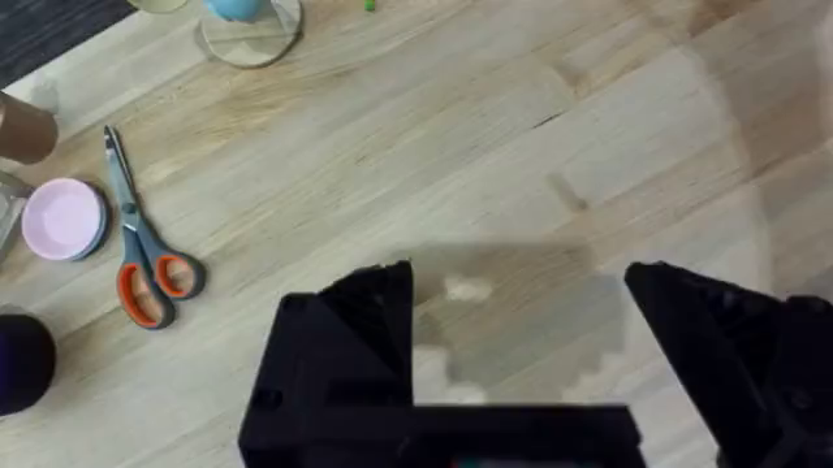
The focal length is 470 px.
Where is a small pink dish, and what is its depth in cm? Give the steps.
Pixel: (65, 217)
Opposite edges: (66, 178), (66, 260)
Apparent size = 260 - 178 = 82 px
Real size ≈ 8.0 cm
Depth = focal length × real size / apparent size = 470 × 8.0 / 82 = 45.9 cm
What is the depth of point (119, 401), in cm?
44.3
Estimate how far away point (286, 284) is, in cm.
44.2
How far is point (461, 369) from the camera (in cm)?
41.5
